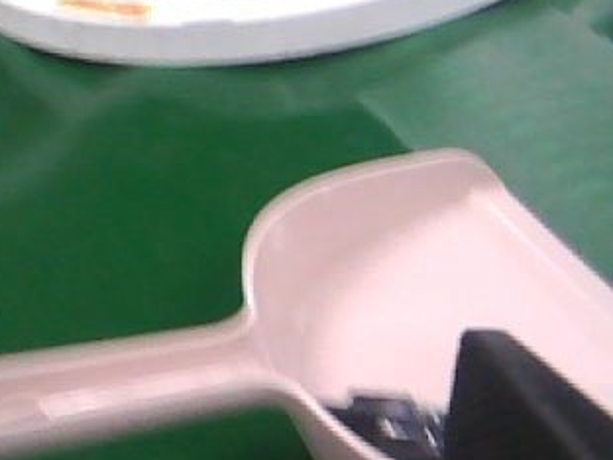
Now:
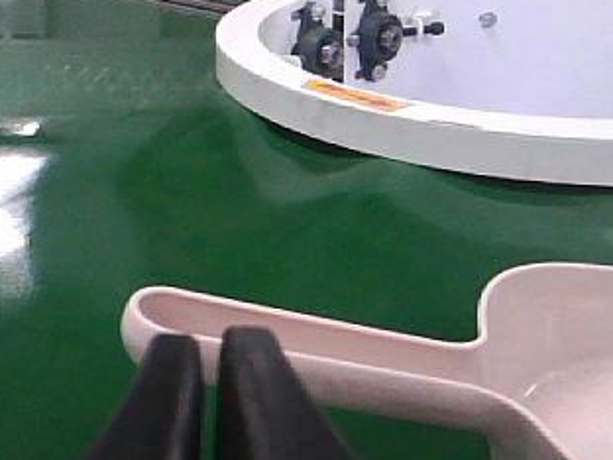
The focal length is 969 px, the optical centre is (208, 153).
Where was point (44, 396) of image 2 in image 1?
out of view
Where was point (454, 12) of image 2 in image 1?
out of view
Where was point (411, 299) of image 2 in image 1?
[198, 227]
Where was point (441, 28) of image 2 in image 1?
out of view
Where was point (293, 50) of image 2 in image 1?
out of view
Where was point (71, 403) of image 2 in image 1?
out of view
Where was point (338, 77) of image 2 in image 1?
out of view
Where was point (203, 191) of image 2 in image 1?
out of view
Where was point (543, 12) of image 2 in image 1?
out of view
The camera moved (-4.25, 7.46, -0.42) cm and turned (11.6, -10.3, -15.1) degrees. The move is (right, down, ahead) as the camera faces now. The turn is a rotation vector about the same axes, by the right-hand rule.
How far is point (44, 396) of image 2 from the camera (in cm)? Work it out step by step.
Same point in image 1: out of view, so can't triangulate
Depth by eye ~ 41.7 cm
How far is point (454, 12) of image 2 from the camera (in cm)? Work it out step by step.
Same point in image 1: out of view, so can't triangulate
Depth by eye ~ 113.3 cm
